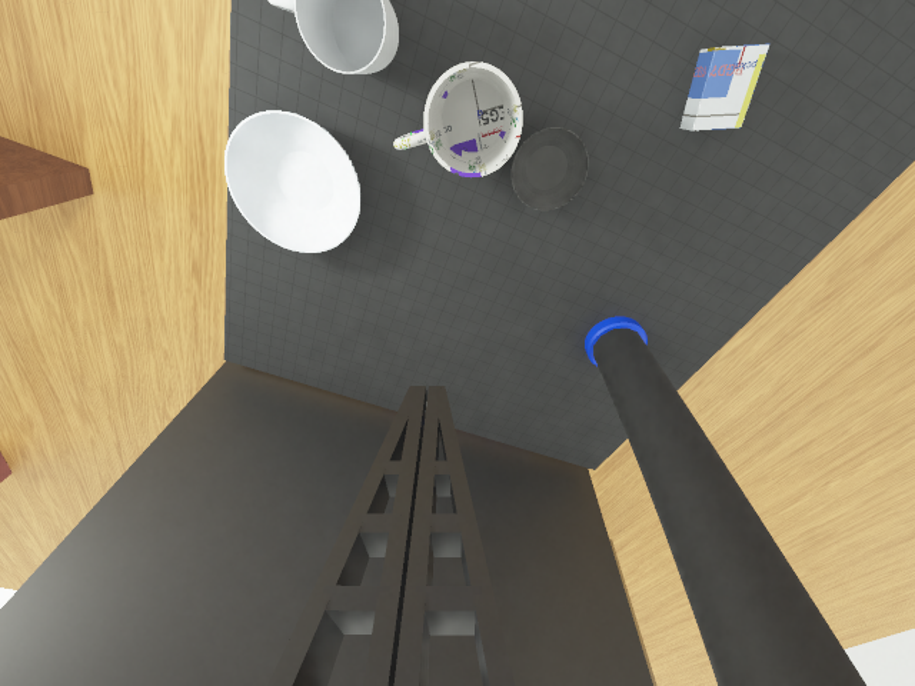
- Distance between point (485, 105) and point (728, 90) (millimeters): 244 mm
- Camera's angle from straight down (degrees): 35°
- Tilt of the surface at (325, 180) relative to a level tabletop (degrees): 1°
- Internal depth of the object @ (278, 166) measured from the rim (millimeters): 37 mm
